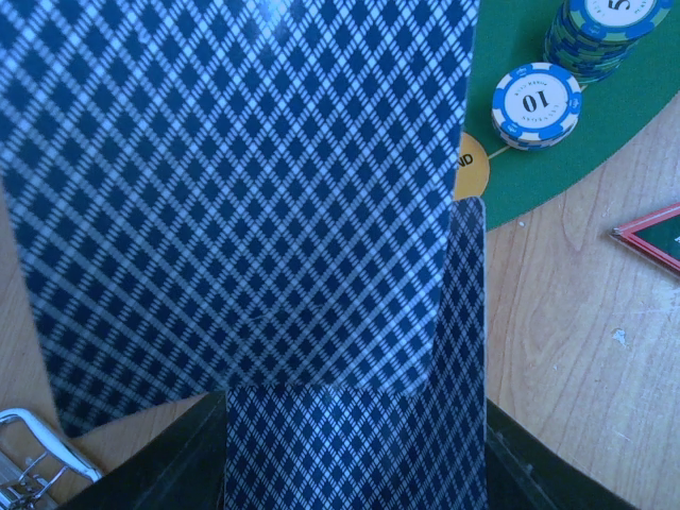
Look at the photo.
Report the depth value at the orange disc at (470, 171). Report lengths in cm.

Roughly 22.3 cm.

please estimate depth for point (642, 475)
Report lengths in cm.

Roughly 18.9 cm.

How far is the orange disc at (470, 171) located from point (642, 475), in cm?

Roughly 16.5 cm.

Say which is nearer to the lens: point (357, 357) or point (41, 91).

Point (41, 91).

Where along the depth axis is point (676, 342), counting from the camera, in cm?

Roughly 19.2 cm.

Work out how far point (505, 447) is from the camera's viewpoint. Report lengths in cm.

Roughly 6.3 cm.

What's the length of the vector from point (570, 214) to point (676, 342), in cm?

Roughly 7.6 cm.

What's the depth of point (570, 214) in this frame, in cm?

Roughly 21.2 cm.

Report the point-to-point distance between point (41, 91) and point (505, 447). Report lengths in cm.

Roughly 7.5 cm.

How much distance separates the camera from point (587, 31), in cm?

Roughly 18.3 cm.

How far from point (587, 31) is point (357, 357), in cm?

Roughly 19.7 cm.

